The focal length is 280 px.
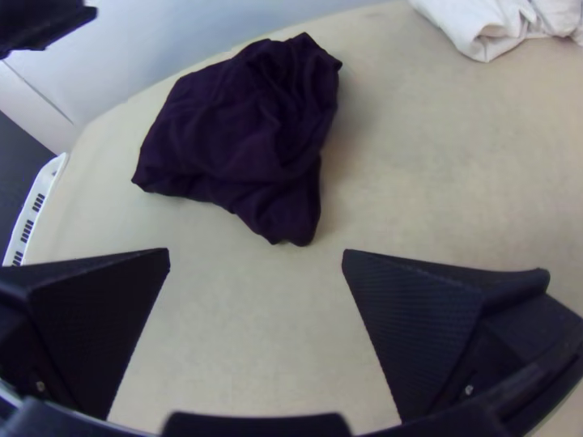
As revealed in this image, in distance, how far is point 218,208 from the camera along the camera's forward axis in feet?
0.94

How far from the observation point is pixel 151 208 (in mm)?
337

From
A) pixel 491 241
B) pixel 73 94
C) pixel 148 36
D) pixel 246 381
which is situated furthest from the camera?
pixel 73 94

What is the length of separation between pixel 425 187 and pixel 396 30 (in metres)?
0.24

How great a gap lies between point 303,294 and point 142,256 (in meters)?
0.15

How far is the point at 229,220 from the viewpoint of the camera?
27.3cm

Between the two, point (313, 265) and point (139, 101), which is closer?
point (313, 265)

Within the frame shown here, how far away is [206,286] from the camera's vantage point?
249 millimetres

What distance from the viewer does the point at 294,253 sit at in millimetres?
229

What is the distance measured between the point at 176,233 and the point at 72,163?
0.61 m

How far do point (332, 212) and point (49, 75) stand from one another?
1149mm

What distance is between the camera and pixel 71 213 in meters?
0.46

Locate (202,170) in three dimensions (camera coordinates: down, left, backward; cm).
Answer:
(-4.7, 8.8, -26.2)

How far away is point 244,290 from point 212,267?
0.04 meters

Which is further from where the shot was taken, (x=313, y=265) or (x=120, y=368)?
(x=313, y=265)

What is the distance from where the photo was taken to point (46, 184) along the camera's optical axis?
823 millimetres

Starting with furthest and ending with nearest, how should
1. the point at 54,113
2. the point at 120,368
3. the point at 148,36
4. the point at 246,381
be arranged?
the point at 54,113, the point at 148,36, the point at 246,381, the point at 120,368

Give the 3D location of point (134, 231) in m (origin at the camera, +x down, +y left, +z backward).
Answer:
(0.023, 0.208, -0.331)

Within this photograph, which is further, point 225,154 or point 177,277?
point 177,277

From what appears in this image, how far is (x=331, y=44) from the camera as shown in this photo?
0.33 m

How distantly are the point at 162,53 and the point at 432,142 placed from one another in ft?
2.33

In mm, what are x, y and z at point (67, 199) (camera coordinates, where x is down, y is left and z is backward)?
(-29, 533, -508)

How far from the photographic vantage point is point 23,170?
1.04 metres
